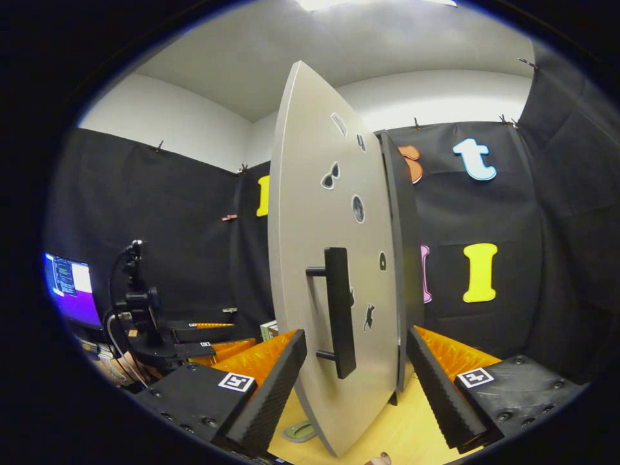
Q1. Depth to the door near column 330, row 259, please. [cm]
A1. Its depth is about 16.3 centimetres.

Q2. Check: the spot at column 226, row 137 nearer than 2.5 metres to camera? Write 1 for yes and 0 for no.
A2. 1

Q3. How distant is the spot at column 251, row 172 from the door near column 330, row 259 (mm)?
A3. They're about 1472 millimetres apart.

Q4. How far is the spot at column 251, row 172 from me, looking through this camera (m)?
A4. Roughly 1.454 metres from the viewpoint.

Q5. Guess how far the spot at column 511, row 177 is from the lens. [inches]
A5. About 23.4 inches from the camera.

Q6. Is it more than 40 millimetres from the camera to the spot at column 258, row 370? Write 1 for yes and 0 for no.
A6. 1

